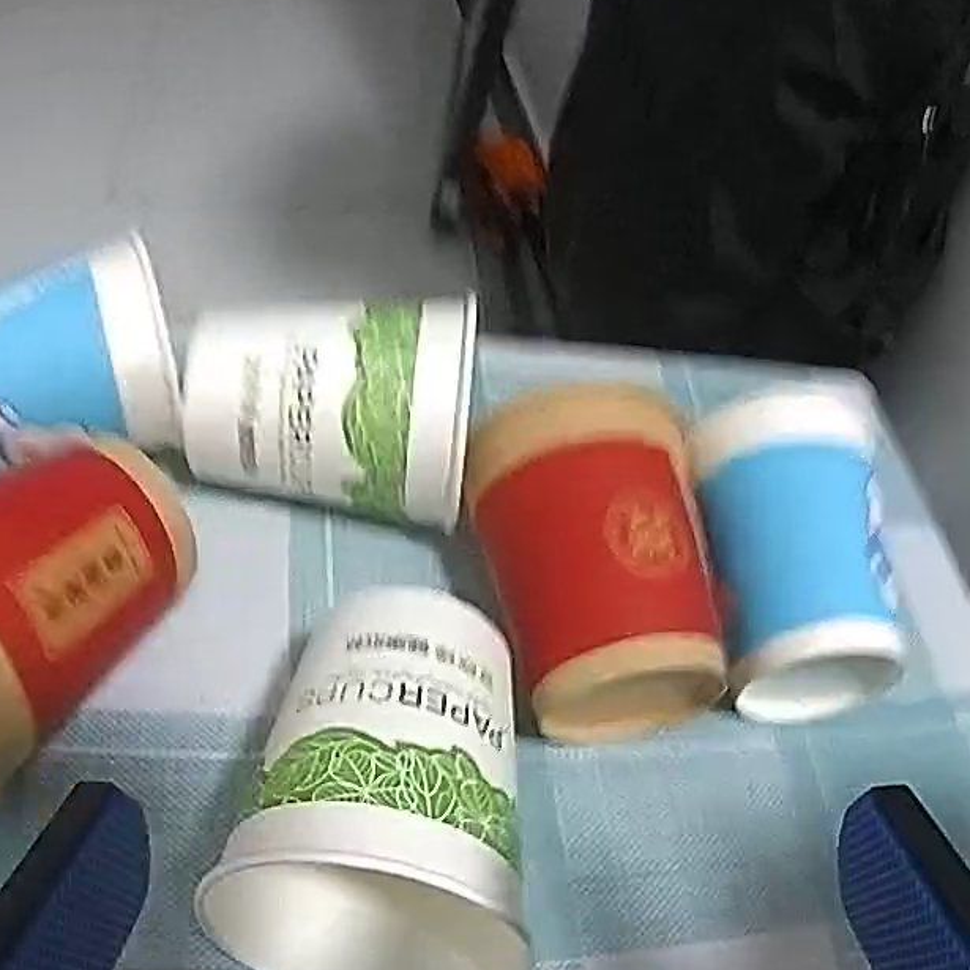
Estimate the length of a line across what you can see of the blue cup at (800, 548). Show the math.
True size ≈ 9.8 cm
Edge pixels: (773, 393), (830, 715)
Size in pixels = √((830 - 773)² + (715 - 393)²) = 327 px
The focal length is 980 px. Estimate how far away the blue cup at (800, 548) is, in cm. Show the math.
Depth = focal length · true size / size in pixels = 980 · 9.8 / 327 = 29.4 cm
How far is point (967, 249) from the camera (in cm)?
46.4
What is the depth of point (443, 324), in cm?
26.5
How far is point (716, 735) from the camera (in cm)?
27.6
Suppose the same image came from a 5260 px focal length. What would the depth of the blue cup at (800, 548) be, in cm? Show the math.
Depth = focal length · true size / size in pixels = 5260 · 9.8 / 327 = 157.6 cm
